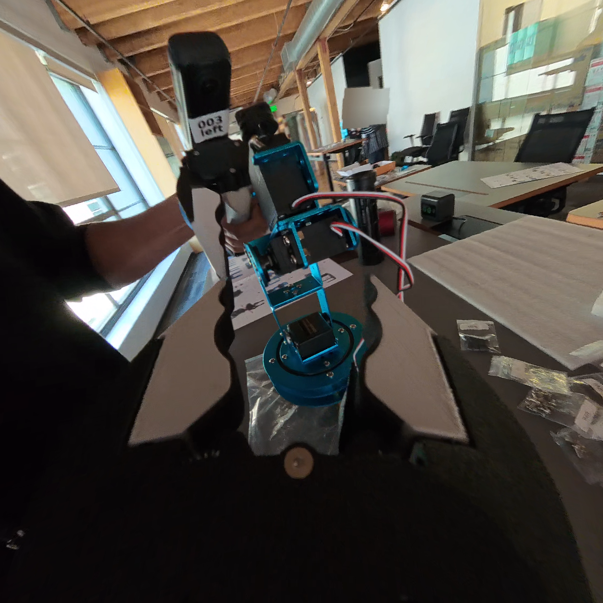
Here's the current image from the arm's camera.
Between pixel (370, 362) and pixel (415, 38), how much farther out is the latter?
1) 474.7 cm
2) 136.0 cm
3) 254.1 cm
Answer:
1) 474.7 cm
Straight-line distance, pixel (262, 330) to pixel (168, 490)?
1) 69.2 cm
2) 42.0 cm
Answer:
2) 42.0 cm
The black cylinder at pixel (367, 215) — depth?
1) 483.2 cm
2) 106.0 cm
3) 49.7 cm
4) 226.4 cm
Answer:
3) 49.7 cm
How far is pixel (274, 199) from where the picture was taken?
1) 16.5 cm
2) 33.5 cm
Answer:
1) 16.5 cm
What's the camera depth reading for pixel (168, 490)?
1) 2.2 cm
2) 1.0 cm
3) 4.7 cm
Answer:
3) 4.7 cm
